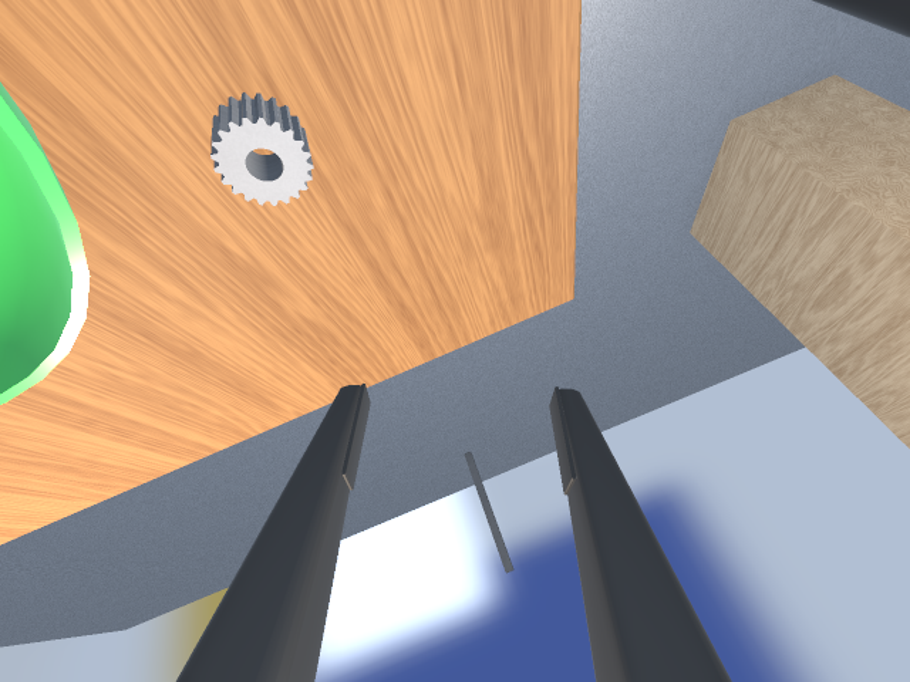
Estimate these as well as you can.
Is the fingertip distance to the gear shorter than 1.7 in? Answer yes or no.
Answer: no
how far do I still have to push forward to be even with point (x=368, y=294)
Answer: approximately 3.4 in
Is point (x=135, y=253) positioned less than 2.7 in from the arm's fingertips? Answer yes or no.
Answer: no
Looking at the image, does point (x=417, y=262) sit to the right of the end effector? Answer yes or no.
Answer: no
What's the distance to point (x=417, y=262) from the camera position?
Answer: approximately 7.8 in
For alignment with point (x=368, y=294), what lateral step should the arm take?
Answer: left: 1.9 in
